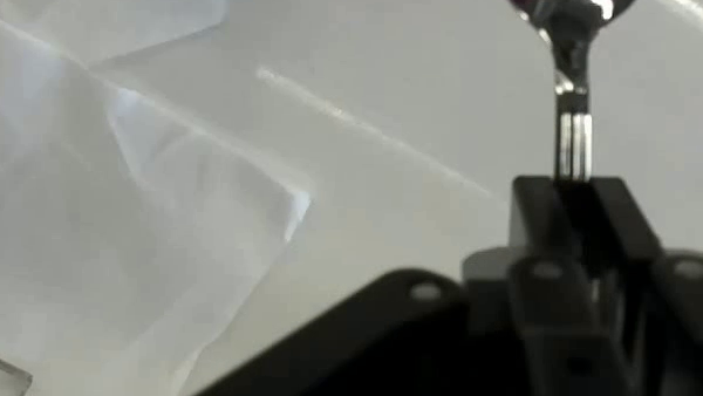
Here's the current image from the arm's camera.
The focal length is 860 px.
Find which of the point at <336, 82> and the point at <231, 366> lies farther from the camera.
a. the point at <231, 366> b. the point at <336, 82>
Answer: a
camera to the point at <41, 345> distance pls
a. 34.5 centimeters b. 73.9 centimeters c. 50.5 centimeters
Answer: a
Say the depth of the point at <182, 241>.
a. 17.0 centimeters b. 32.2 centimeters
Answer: b
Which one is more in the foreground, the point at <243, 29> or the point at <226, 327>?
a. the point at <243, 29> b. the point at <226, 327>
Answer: a
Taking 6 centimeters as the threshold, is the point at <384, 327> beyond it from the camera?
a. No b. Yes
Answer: b
